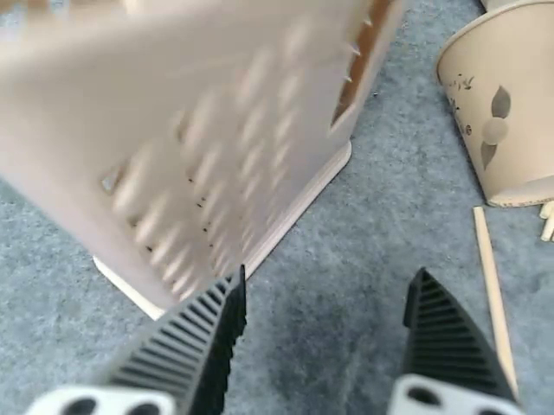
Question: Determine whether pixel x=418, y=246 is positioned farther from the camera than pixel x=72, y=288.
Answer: Yes

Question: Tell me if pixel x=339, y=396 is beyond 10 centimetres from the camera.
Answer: Yes

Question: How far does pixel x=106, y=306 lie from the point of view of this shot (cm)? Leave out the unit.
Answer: 15.9

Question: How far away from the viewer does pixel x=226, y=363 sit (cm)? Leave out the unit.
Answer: 10.5

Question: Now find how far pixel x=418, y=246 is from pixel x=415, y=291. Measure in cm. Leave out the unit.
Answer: 8.9

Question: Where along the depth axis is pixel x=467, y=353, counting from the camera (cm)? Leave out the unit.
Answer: 8.4

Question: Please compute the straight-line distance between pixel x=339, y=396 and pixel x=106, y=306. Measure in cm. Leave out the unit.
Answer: 10.2

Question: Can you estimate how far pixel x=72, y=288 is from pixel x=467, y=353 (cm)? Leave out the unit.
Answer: 14.2

